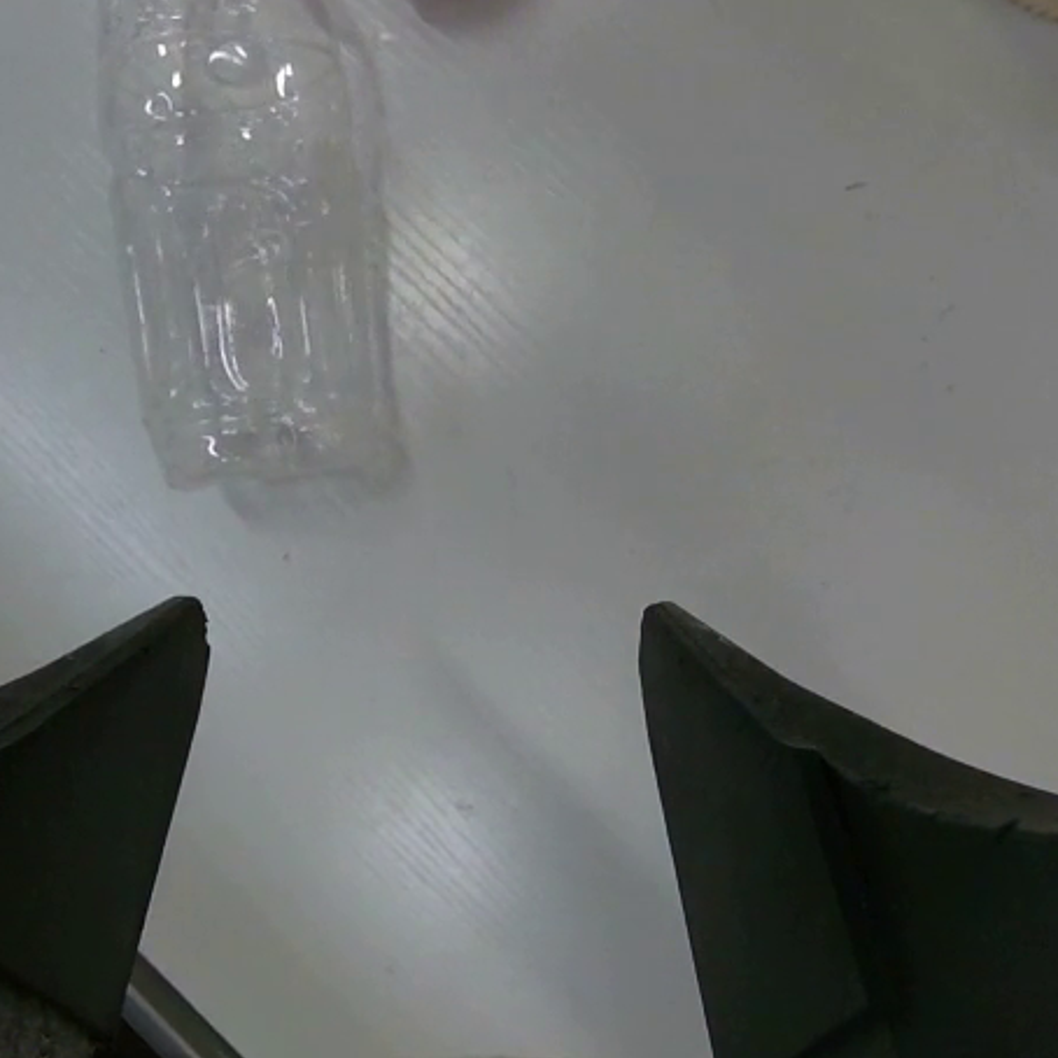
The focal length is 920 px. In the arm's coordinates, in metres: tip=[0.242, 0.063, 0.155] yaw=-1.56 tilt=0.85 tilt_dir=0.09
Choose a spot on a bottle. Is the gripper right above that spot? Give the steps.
Bottle: pixel (238, 89)
Spot straight below the gripper: (482, 552)
Offset right in the picture ≈ -0.078 m
Offset up in the picture ≈ 0.148 m
Picture right, in the arm's axes = (cos(yaw), sin(yaw)) = (cos(-1.56), sin(-1.56)) = (0.011, -1.000)
Picture up, in the arm's axes = (-sin(yaw), cos(yaw)) = (1.000, 0.011)
Move = offset right * picture right + offset up * picture up = -0.078 * (0.011, -1.000) + 0.148 * (1.000, 0.011) = (0.147, 0.080) m
Goal = tip + move = (0.242, 0.063) + (0.147, 0.080) = (0.389, 0.143) m
Length of the move = sqrt(0.147^2 + 0.080^2) = 0.167 m
Lined up (within 0.02 m)? 0.167 >= 0.02, so no
